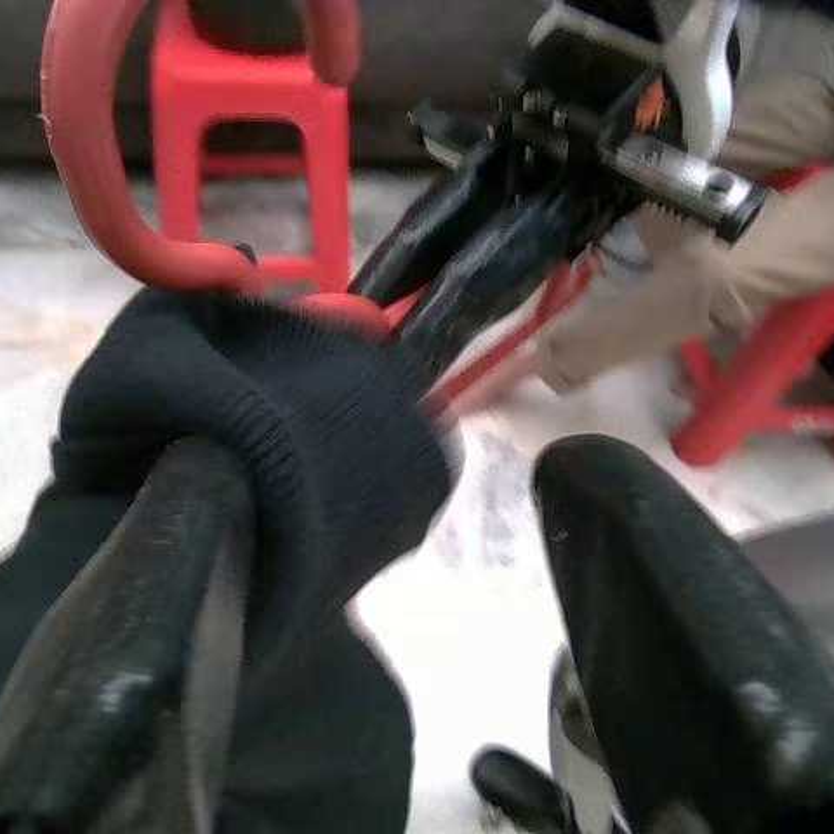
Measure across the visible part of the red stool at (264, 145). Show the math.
True span ≈ 27.1 cm
Endpoints: (155, 145), (348, 145)
Apparent span = 348 - 155 = 193 px
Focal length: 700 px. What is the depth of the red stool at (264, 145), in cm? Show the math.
Distance = focal length * true span / apparent span = 700 * 27.1 / 193 = 98.3 cm
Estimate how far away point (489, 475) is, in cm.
105.0
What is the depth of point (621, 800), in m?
0.074
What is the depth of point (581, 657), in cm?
8.6
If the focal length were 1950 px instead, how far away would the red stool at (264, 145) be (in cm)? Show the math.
Distance = focal length * true span / apparent span = 1950 * 27.1 / 193 = 273.8 cm
